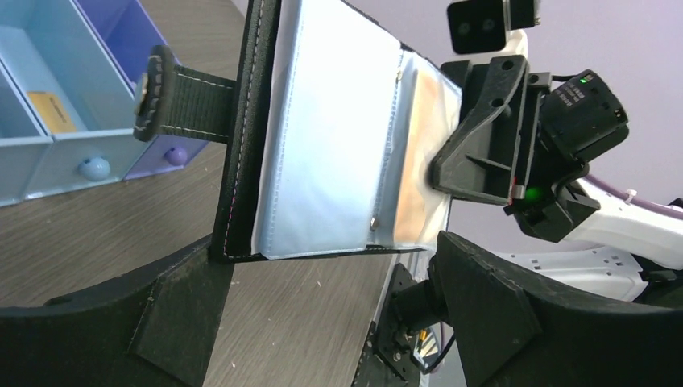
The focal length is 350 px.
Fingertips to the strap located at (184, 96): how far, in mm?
80

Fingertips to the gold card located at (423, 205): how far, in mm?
58

